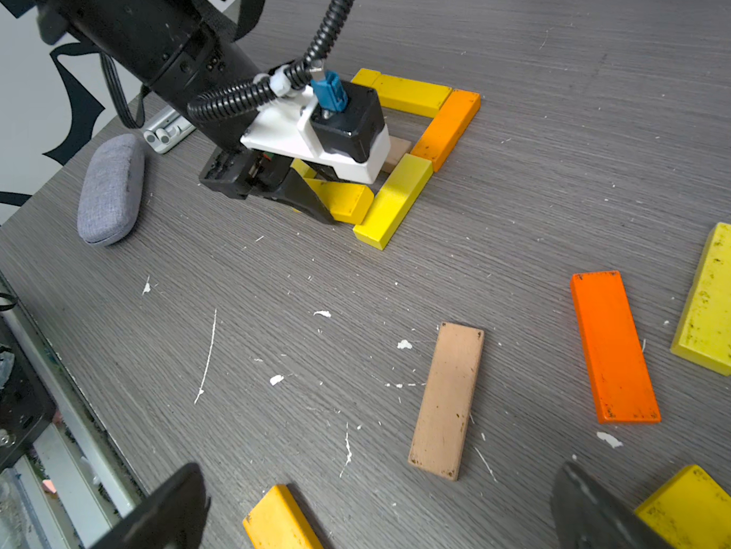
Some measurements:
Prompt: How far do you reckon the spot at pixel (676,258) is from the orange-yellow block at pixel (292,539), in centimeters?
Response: 30.4

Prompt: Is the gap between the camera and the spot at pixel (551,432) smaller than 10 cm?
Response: No

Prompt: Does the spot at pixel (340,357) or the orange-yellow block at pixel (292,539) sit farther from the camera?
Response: spot at pixel (340,357)

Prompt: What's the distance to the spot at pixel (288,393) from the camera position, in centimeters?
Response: 28.4

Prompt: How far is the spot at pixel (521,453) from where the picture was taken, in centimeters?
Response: 21.3

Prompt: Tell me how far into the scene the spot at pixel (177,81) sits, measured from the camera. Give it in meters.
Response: 0.218

